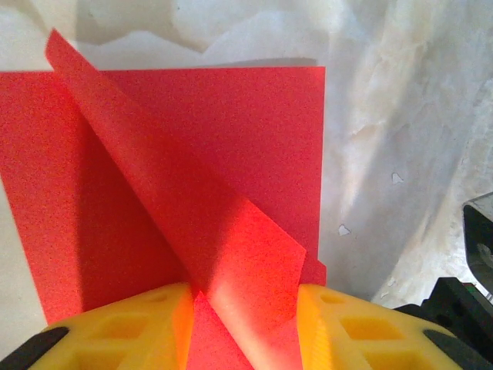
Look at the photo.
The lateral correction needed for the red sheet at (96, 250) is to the left.
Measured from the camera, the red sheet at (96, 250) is 0.07m away.
